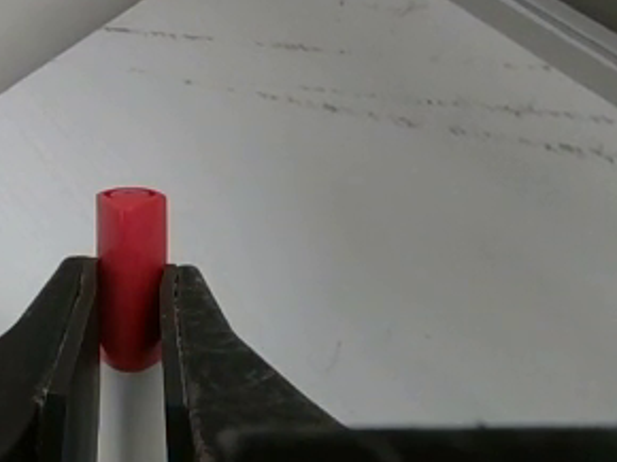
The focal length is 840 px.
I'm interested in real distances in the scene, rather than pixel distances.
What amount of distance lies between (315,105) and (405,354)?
0.399ft

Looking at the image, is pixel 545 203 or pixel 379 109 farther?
pixel 379 109

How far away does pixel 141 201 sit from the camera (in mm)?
137

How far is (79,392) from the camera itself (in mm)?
96

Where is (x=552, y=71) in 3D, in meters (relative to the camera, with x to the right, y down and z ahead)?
(0.105, -0.071, 0.384)

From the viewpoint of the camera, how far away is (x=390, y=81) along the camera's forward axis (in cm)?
38.3

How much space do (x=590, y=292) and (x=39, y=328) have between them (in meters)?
0.263

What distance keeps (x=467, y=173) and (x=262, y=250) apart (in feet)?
0.296

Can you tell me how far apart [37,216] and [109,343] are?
22.9 cm

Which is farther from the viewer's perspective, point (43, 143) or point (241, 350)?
point (43, 143)

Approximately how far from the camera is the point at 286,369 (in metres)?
0.314

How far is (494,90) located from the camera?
1.243 ft

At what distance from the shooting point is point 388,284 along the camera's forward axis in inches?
13.03

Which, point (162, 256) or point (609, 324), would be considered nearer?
point (162, 256)

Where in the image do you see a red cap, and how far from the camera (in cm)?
(132, 262), 13.5 cm

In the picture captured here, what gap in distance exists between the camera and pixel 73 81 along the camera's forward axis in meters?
0.386

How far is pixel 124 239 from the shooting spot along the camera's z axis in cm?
13.5

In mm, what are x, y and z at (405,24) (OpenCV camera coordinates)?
(44, -97, 400)
